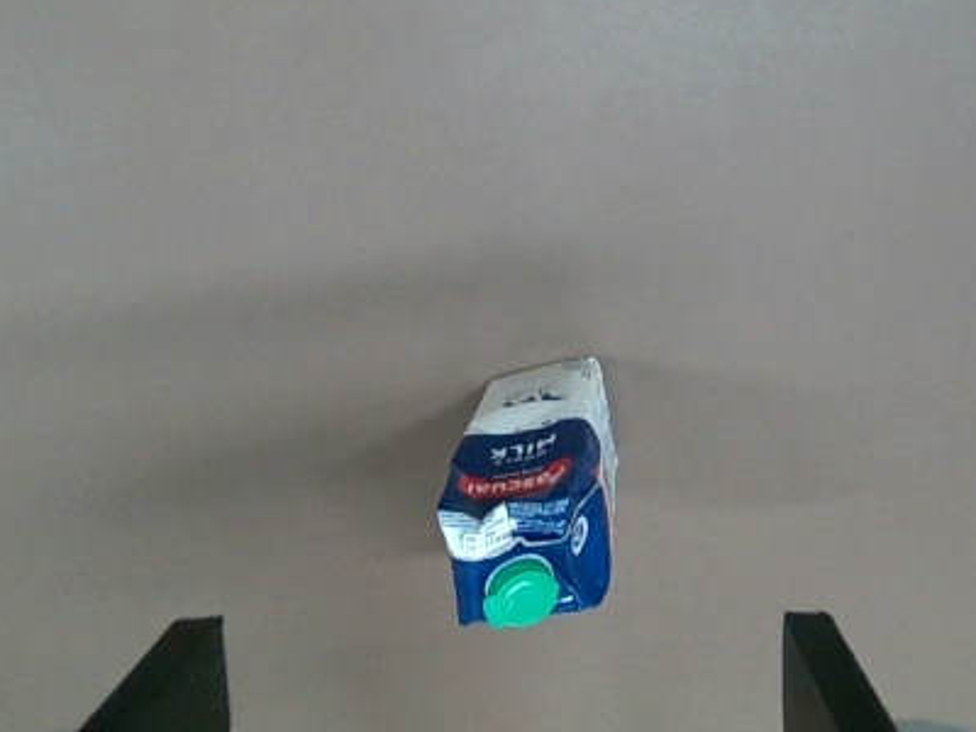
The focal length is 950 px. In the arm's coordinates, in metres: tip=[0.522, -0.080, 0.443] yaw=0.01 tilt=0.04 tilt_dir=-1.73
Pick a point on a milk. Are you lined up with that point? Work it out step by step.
Milk: pixel (530, 523)
Where the gripper would land: (548, 268)
Gap right in the picture ≈ -0.005 m
Gap up in the picture ≈ -0.086 m
Picture right, in the arm's axes = (cos(yaw), sin(yaw)) = (cos(0.01), sin(0.01)) = (1.000, 0.010)
Picture up, in the arm's axes = (-sin(yaw), cos(yaw)) = (-0.010, 1.000)
Move = gap right × picture right + gap up × picture up = -0.005 × (1.000, 0.010) + (-0.086) × (-0.010, 1.000) = (-0.004, -0.086) m
New position = tip + move = (0.522, -0.080) + (-0.004, -0.086) = (0.518, -0.166) m
Length of the move = √((-0.004)² + (-0.086)²) = 0.086 m
Lined up (within 0.02 m)? 0.086 ≥ 0.02, so no
